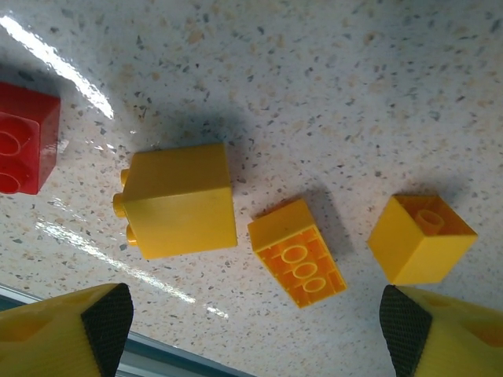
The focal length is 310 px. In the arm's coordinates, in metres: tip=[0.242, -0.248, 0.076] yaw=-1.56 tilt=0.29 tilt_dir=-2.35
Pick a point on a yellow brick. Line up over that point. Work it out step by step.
Yellow brick: pixel (179, 200)
Spot straight below the gripper: (238, 225)
Offset right in the picture ≈ -0.020 m
Offset up in the picture ≈ 0.015 m
Picture right, in the arm's axes = (cos(yaw), sin(yaw)) = (cos(-1.56), sin(-1.56)) = (0.011, -1.000)
Picture up, in the arm's axes = (-sin(yaw), cos(yaw)) = (1.000, 0.011)
Move = offset right · picture right + offset up · picture up = -0.020 · (0.011, -1.000) + 0.015 · (1.000, 0.011) = (0.015, 0.020) m
Target = tip + move = (0.242, -0.248) + (0.015, 0.020) = (0.257, -0.228) m
Length of the move = √(0.015² + 0.020²) = 0.025 m
Lined up to begin with (within 0.02 m)? 0.025 ≥ 0.02, so no
